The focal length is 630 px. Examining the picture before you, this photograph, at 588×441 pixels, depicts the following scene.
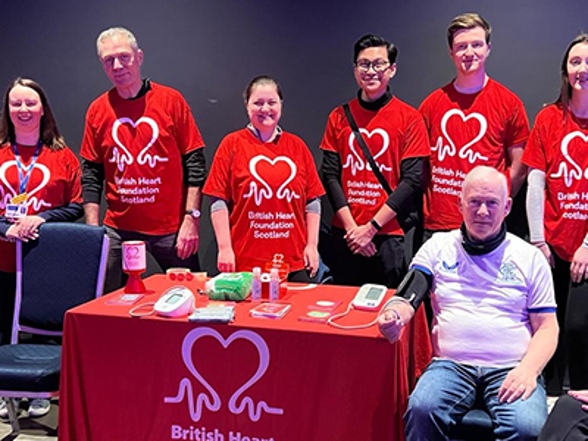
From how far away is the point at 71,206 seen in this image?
10.6 ft

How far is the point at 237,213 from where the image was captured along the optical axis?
296 centimetres

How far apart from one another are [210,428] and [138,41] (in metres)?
2.52

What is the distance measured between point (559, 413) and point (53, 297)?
6.97 feet

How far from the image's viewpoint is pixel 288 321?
217 cm

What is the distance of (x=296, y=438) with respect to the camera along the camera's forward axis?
7.05 feet

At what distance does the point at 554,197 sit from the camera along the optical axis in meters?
2.82

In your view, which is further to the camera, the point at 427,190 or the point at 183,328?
the point at 427,190

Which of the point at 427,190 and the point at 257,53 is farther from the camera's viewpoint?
the point at 257,53

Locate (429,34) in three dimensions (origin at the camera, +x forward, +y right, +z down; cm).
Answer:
(342, 75, -103)

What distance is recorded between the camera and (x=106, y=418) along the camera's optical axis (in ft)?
7.63

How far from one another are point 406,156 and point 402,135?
0.11 metres

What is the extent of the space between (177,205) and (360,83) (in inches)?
44.9

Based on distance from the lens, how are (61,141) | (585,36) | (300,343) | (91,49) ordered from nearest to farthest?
1. (300,343)
2. (585,36)
3. (61,141)
4. (91,49)

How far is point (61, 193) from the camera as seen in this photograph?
3.21m

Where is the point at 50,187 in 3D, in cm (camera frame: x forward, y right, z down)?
(316, -120, -16)

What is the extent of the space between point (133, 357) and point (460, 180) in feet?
5.57

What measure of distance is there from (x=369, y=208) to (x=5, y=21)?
8.69 ft

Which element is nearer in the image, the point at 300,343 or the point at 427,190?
the point at 300,343

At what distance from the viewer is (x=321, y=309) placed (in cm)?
229

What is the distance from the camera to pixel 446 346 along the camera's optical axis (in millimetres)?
2186

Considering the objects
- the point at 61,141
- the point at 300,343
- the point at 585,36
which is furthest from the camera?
the point at 61,141

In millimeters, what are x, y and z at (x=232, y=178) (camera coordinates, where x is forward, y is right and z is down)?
(2947, -283, -196)
